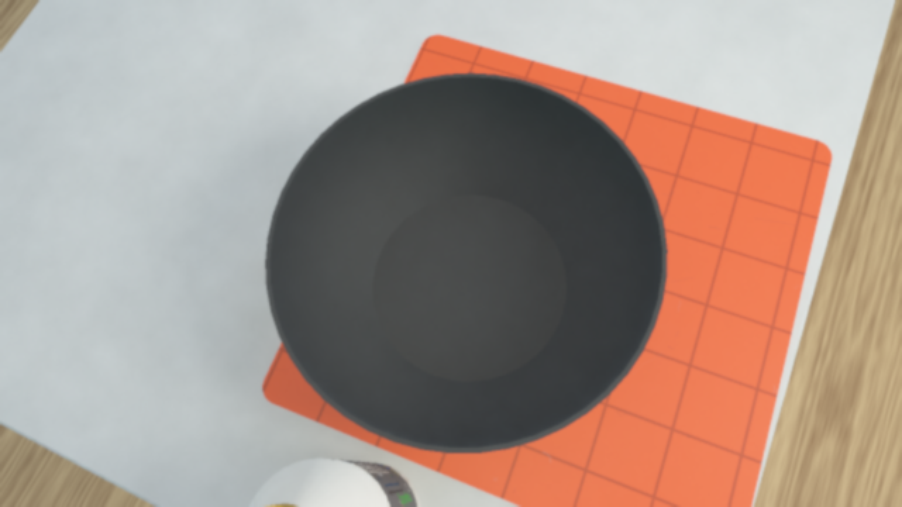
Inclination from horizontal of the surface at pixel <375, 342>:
38°
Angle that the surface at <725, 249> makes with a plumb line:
90°
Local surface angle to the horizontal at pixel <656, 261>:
84°
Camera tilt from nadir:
19°
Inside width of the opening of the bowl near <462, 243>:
22 centimeters
